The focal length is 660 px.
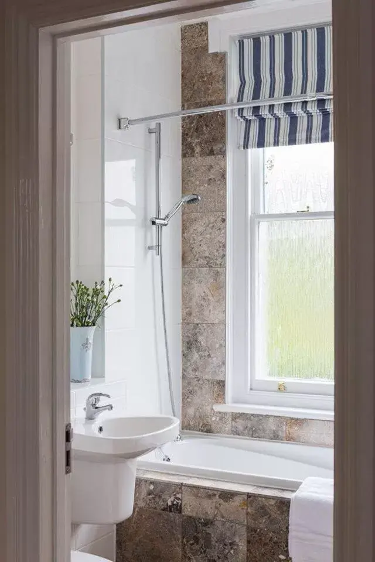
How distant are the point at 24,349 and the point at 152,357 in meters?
2.06

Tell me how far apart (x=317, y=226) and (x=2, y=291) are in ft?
7.58

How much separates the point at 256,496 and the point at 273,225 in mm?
1470

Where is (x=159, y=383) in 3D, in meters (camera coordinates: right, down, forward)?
(-0.15, 0.53, 3.40)

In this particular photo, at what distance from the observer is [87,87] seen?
2.95m

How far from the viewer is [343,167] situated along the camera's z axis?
40.6 inches

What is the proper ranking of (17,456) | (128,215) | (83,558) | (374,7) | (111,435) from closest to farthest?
1. (374,7)
2. (17,456)
3. (83,558)
4. (111,435)
5. (128,215)

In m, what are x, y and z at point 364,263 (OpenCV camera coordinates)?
(0.27, -0.03, 1.01)

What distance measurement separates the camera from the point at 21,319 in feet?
4.27

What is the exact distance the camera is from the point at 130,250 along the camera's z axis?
3148 mm

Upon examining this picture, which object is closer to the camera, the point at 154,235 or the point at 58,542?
the point at 58,542

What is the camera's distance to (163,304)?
131 inches

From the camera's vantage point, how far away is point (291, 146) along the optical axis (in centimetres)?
339

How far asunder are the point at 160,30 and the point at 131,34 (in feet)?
1.01

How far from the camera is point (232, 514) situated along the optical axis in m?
2.55

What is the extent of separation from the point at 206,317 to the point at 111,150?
104cm

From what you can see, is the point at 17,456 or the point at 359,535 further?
the point at 17,456

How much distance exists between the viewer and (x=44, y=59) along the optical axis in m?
1.32

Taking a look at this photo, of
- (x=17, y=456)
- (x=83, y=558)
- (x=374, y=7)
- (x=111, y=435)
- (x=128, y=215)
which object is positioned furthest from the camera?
(x=128, y=215)

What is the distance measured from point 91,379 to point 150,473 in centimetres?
48

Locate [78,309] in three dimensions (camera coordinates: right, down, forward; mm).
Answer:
(-463, 120, 2809)

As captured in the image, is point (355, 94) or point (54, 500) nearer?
point (355, 94)

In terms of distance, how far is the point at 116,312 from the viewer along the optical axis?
305cm
